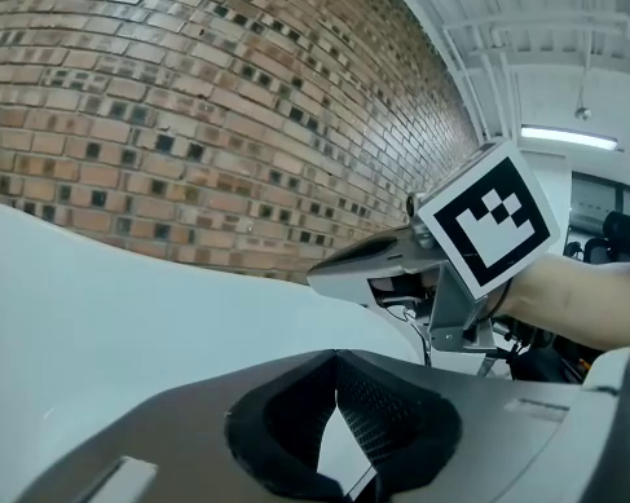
1. Checking: how far is the spot at (249, 251) from the spot at (475, 220)? Report lengths in m.
0.646
2. Estimate how far from the lens the spot at (444, 301) is. Report lengths in m.
0.106
3. What's the z-distance of the spot at (457, 122) from the camera? Report lengths in m.
1.374
